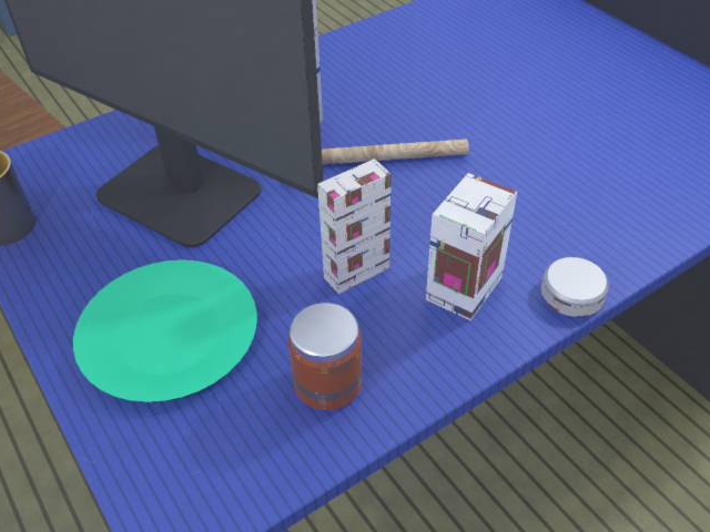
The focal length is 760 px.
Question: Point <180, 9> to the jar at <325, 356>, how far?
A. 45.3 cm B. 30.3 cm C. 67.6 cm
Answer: A. 45.3 cm

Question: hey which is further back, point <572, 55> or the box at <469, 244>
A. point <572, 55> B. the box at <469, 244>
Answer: A. point <572, 55>

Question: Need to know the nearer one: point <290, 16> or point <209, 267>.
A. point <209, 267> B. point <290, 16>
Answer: B. point <290, 16>

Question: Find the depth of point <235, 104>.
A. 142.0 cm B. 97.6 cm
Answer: B. 97.6 cm

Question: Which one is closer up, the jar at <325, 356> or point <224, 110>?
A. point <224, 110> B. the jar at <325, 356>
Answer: B. the jar at <325, 356>

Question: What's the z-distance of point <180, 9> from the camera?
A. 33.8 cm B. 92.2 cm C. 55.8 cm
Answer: B. 92.2 cm

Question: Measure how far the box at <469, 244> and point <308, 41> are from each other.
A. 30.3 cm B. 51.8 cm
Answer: A. 30.3 cm

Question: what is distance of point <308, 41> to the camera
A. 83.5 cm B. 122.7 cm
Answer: A. 83.5 cm

